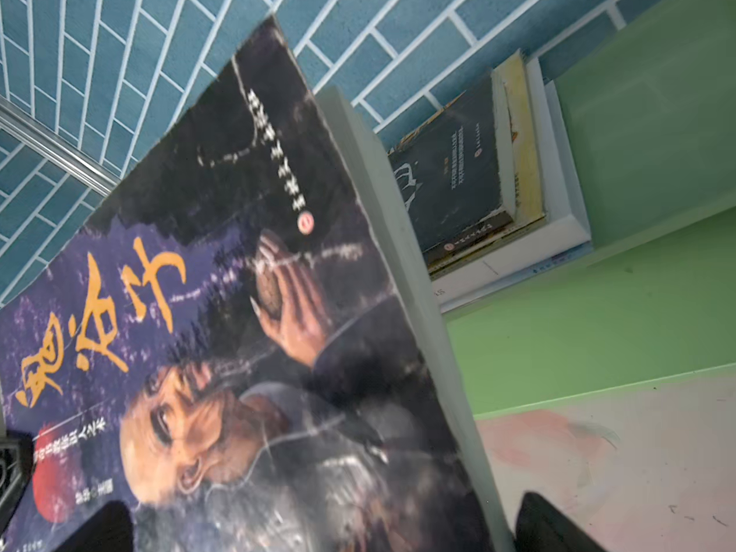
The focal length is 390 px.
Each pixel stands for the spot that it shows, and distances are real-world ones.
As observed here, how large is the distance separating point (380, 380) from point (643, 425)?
18.55 inches

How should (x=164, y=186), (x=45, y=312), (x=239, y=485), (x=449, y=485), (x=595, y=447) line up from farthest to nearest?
(x=595, y=447) → (x=45, y=312) → (x=164, y=186) → (x=239, y=485) → (x=449, y=485)

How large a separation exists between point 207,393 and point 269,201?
0.056m

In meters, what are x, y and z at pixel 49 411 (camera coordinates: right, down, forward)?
(-0.137, 0.054, 0.149)

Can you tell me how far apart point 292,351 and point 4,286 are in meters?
0.747

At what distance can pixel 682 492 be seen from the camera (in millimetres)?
398

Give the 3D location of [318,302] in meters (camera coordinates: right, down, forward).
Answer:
(-0.013, 0.006, 0.095)

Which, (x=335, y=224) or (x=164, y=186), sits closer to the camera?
(x=335, y=224)

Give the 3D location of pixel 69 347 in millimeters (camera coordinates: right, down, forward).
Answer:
(-125, 28, 147)

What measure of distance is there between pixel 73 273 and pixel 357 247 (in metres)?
0.133

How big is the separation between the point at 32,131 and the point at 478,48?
73.1 cm

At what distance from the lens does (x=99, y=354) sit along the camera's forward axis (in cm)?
13.8

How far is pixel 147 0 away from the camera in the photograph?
416mm

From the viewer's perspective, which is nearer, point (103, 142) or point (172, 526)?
point (172, 526)

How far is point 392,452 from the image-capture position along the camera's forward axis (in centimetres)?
8.2

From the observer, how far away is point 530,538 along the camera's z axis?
0.283 feet

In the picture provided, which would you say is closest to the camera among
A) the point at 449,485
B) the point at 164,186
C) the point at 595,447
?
the point at 449,485

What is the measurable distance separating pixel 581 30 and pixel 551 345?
0.866 feet

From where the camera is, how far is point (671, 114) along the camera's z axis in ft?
0.892

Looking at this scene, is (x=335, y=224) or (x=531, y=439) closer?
(x=335, y=224)

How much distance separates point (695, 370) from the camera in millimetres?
330

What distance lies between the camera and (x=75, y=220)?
0.662 meters

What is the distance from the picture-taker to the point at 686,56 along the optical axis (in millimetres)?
289
